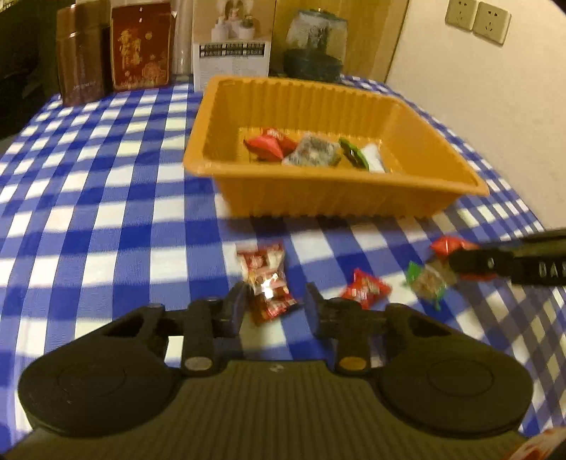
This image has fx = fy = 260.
Of the two, pixel (169,251) and pixel (340,208), which is closest to the camera? From the camera's viewpoint, the closer of pixel (169,251) and pixel (340,208) is pixel (169,251).
Check: pixel (240,247) nearer than 110 mm to camera? Return a boolean. false
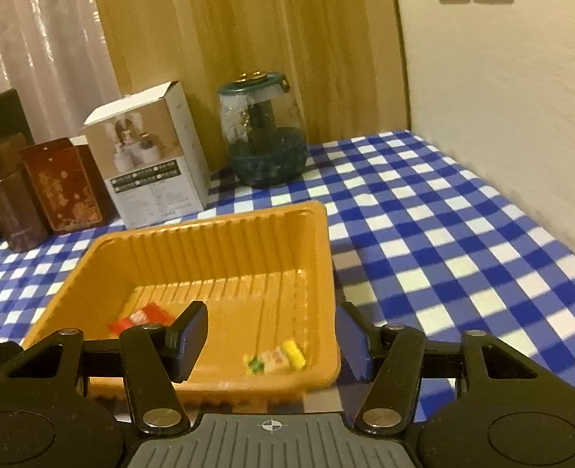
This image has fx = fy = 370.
Of the two, pixel (318,282) and pixel (380,67), which is closest to the camera? From the camera's viewpoint, the closer of pixel (318,282) and pixel (380,67) is pixel (318,282).
Check: pixel (336,35) nearer than 1000 mm to camera? Return a boolean. true
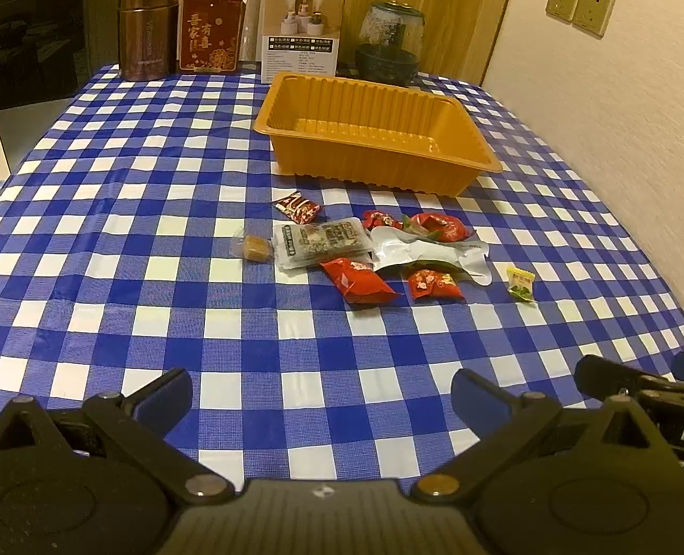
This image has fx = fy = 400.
Of the two, pixel (140,190) and pixel (539,87), which is closest to the camera? From the camera's viewpoint, the closer of pixel (140,190) and pixel (539,87) is pixel (140,190).
Check: pixel (145,223) nearer than 200 mm to camera? Return a boolean. false
